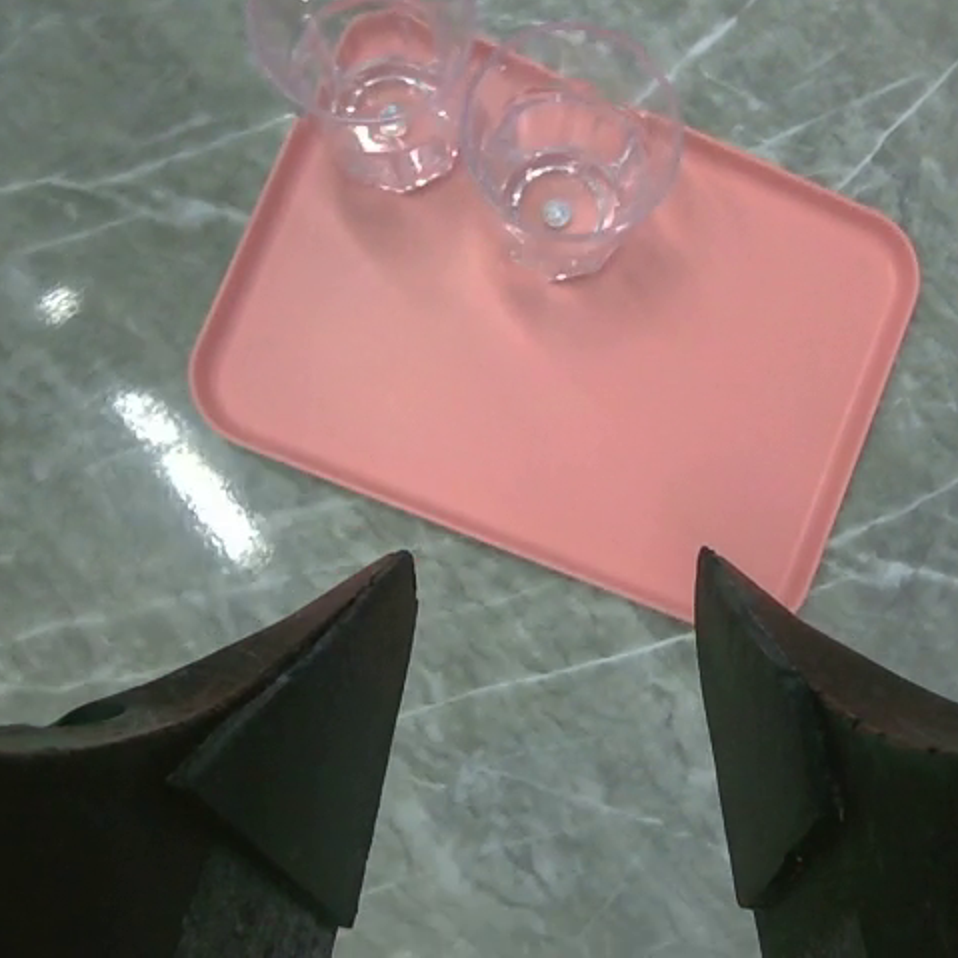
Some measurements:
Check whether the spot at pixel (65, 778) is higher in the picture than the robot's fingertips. no
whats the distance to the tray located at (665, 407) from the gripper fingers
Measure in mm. 244 millimeters
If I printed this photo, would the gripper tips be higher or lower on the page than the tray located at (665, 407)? lower
